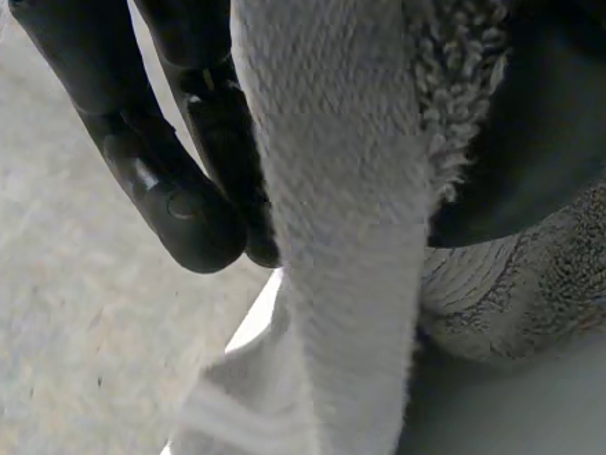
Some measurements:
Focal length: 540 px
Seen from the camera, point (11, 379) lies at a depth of 23 in.
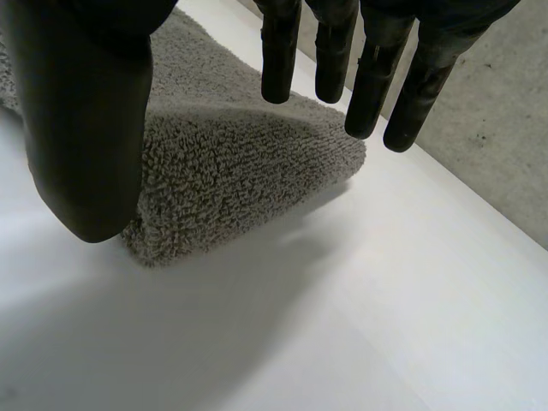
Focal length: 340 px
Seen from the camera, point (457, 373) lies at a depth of 11 in.
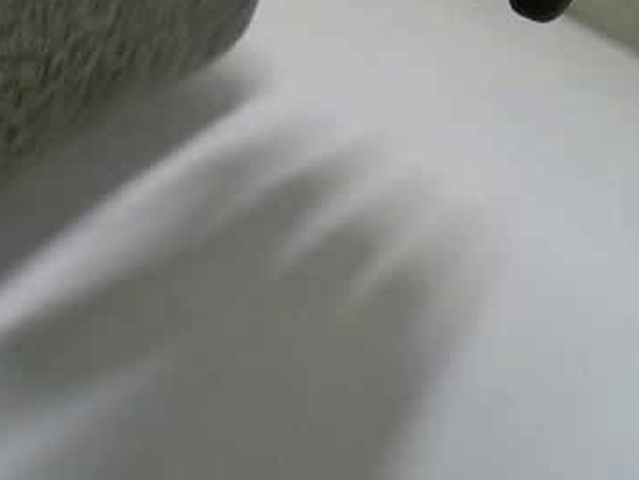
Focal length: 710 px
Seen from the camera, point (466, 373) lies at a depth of 12 in.
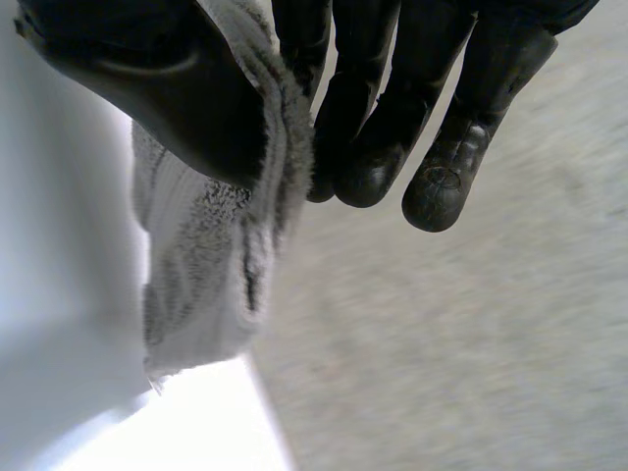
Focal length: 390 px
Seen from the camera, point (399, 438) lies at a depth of 23 in.
